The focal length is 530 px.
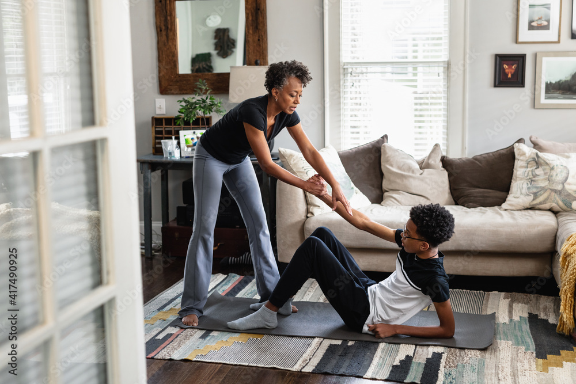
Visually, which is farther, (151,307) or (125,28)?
(151,307)

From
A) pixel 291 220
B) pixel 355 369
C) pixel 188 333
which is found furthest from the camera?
pixel 291 220

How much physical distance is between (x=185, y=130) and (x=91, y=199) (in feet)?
10.0

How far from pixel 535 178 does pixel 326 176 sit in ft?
4.88

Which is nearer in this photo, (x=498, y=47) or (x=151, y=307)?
(x=151, y=307)

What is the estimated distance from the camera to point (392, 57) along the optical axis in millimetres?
3893

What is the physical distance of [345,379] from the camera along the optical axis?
6.76 ft

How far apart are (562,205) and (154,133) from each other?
2928 mm

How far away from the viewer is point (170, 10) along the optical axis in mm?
4105

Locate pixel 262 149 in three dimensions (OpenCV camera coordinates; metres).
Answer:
(-0.11, -0.19, 2.34)

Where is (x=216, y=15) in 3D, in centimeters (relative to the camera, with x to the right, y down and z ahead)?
(-54, -135, 403)

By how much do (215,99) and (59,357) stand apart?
3302 mm

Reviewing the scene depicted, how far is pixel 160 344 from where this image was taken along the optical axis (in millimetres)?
2408

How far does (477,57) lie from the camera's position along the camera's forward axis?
3787mm

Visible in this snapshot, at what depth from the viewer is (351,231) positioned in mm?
3098

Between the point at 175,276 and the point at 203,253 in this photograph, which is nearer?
the point at 203,253

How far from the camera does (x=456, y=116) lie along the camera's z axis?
3.85 meters

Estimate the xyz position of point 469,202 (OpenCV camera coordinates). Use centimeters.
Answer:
(119, 7, 346)

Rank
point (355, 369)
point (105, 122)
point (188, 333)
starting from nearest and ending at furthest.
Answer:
point (105, 122)
point (355, 369)
point (188, 333)

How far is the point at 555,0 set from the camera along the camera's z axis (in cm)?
362

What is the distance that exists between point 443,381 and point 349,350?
427mm

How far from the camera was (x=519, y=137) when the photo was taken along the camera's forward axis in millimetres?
3807

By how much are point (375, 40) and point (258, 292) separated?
7.05 ft
